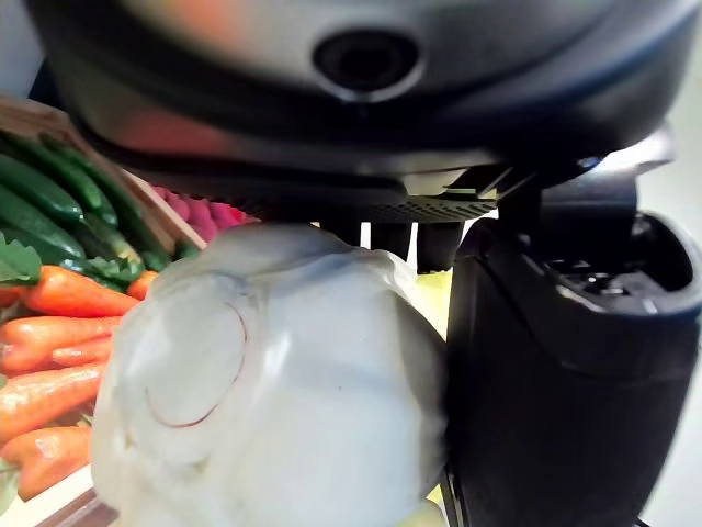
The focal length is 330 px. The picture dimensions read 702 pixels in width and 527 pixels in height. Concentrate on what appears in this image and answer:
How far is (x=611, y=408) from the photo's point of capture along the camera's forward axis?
4.5cm

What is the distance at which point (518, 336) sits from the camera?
52 mm

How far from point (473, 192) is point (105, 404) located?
0.092 m

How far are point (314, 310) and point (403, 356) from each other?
2.2cm

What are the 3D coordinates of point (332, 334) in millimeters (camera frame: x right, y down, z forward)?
(-7, 11, 68)

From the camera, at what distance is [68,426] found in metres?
0.239

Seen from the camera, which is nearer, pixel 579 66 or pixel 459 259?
pixel 579 66

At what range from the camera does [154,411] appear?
0.220 ft

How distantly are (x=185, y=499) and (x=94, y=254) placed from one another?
452 mm

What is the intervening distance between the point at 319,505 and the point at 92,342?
32.1 centimetres

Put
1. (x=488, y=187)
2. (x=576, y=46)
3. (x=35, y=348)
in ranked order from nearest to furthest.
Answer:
(x=576, y=46) < (x=488, y=187) < (x=35, y=348)

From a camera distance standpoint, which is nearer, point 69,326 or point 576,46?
point 576,46

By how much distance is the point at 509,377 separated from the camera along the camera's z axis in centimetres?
5.5

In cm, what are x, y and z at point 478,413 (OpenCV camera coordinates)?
(2.2, 2.6, 6.4)

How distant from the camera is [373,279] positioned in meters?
0.075

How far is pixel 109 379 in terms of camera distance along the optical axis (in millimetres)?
75

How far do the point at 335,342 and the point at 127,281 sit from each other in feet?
1.371

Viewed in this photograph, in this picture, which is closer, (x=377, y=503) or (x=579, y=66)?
(x=579, y=66)

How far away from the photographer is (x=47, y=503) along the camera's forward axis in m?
0.205

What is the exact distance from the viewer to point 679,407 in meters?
0.044

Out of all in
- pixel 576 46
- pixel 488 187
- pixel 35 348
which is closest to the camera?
pixel 576 46

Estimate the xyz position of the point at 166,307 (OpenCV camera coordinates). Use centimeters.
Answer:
(-4.5, 0.6, 7.4)

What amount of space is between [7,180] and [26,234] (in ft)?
0.287
